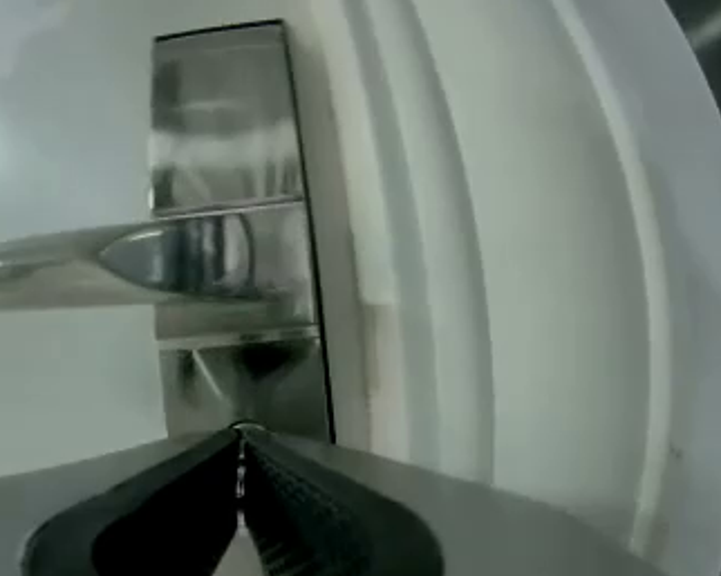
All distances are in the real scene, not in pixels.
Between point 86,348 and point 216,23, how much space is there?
0.179 meters

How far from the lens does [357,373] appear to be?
14.1cm

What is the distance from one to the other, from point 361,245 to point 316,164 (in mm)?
41

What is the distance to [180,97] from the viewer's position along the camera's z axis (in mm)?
126

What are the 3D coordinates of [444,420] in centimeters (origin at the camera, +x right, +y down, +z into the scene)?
(3.0, 4.5, 11.8)

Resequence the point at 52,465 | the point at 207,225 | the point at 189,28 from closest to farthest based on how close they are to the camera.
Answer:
the point at 207,225, the point at 52,465, the point at 189,28

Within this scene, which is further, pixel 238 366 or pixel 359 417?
pixel 359 417

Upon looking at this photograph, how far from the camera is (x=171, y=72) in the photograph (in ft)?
0.413

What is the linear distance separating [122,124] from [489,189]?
16.3 cm

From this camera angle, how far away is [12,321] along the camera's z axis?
0.105 metres

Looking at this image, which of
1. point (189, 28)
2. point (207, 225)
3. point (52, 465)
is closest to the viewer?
point (207, 225)

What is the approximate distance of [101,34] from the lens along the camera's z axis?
121 mm

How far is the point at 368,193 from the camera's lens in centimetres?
12.9

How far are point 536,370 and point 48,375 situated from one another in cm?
20.2

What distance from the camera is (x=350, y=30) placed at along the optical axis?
0.122 metres

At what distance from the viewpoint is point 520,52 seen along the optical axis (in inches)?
4.78

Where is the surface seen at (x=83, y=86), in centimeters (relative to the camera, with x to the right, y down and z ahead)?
(-13.7, -10.9, 11.8)

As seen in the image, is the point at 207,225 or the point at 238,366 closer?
the point at 207,225

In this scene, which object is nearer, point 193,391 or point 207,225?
point 207,225

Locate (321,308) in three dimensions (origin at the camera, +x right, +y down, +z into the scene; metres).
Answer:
(-0.016, 0.008, 0.140)

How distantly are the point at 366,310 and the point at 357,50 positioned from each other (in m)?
0.105

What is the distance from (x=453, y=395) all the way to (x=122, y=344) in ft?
0.437

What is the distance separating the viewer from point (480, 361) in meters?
0.119
